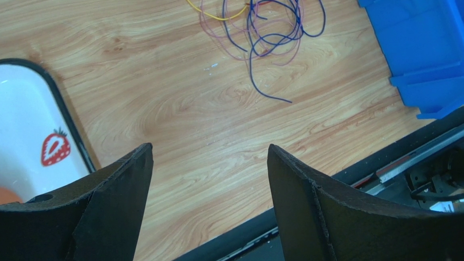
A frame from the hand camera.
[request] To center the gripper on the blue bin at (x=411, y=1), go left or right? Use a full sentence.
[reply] For alignment with the blue bin at (x=411, y=1), the direction of travel is right.
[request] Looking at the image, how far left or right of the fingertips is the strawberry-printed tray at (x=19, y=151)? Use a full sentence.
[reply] The TCP must translate sideways to align with the strawberry-printed tray at (x=19, y=151), by 21.1 cm to the left.
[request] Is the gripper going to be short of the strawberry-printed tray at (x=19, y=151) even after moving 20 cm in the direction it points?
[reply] No.
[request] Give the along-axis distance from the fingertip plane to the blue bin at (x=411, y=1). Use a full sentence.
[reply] The remaining forward travel before the fingers are even with the blue bin at (x=411, y=1) is 26.1 cm.
